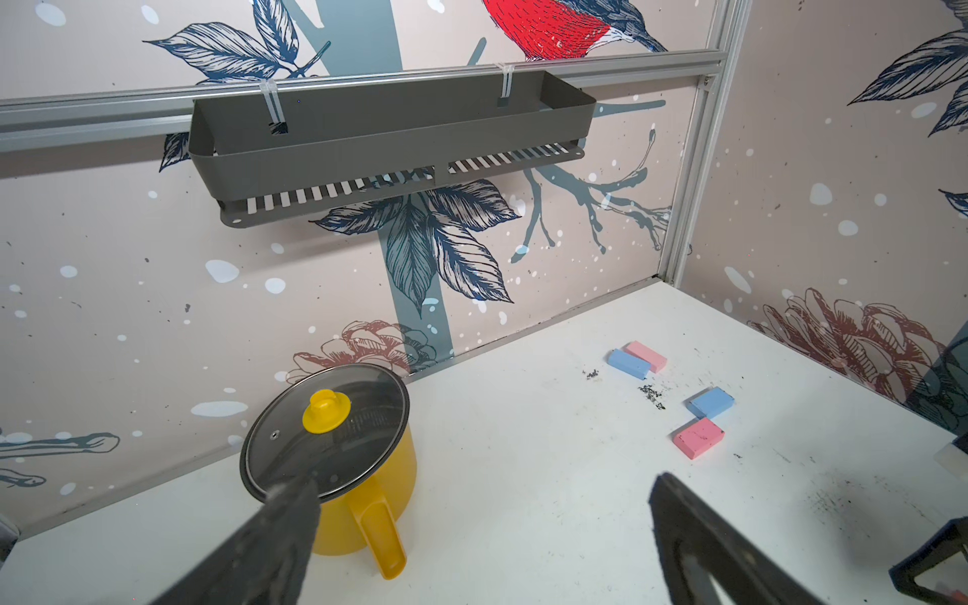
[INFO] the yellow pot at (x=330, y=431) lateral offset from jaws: Left by 0.155 m
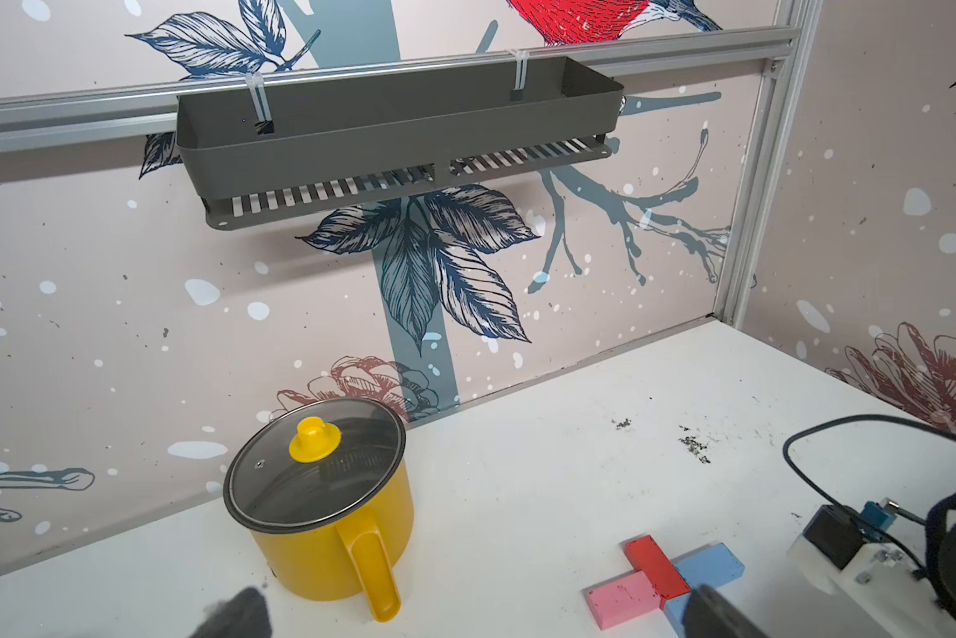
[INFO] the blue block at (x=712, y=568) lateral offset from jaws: Right by 0.229 m
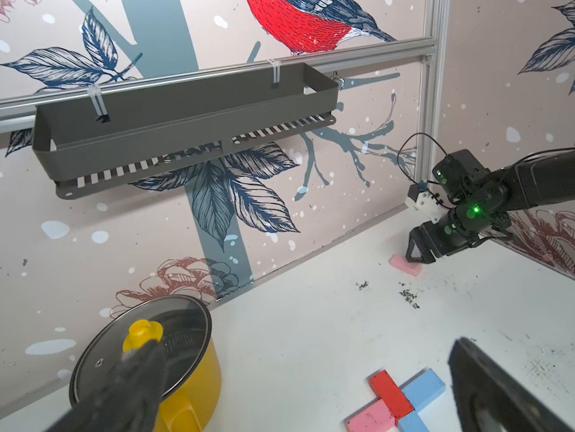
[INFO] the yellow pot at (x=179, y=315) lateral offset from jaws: Left by 0.186 m
